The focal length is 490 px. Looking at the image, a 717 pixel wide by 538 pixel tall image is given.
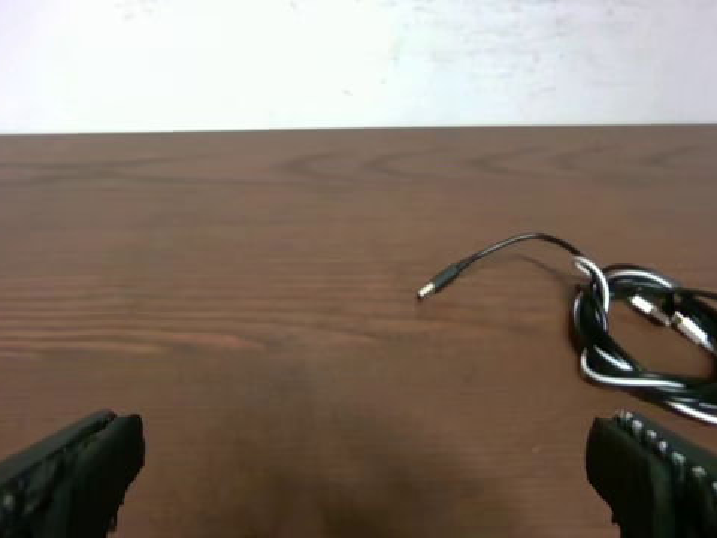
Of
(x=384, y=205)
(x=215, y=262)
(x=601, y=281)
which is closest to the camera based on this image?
(x=601, y=281)

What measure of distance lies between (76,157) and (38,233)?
0.488 feet

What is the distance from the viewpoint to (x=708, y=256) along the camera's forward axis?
0.39 m

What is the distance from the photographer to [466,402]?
0.28 metres

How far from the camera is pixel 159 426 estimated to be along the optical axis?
0.26m

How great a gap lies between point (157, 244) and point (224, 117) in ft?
0.76

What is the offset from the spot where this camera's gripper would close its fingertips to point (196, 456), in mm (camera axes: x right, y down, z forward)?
(-84, 63, 155)

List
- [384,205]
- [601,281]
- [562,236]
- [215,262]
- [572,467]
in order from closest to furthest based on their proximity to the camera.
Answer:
[572,467] < [601,281] < [215,262] < [562,236] < [384,205]

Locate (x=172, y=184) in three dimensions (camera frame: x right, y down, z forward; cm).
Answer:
(-18.1, -8.2, 47.6)

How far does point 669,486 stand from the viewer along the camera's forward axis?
0.245 feet

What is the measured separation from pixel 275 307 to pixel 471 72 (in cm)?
37.7

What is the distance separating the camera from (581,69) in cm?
55.6

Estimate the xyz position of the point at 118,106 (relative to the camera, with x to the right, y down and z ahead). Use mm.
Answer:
(-273, -185, 555)

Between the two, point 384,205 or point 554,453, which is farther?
point 384,205

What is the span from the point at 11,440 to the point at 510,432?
0.27m

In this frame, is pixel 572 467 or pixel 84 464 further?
pixel 572 467

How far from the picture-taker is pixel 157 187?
1.544 ft

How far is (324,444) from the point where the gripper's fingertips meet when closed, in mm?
172

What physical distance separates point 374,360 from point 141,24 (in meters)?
0.44

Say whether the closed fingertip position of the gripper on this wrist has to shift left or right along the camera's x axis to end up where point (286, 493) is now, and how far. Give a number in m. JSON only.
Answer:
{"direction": "left", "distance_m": 0.036}

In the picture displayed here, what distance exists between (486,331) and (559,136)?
356 millimetres

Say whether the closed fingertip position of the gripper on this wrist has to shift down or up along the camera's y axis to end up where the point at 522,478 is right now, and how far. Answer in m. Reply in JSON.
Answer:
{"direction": "down", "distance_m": 0.071}

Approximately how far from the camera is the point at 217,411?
10.70 inches

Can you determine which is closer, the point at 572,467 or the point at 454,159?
the point at 572,467

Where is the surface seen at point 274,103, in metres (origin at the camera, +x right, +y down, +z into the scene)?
(-0.097, -0.191, 0.562)

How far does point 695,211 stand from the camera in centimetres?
44.1

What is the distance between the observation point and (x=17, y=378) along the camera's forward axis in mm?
290
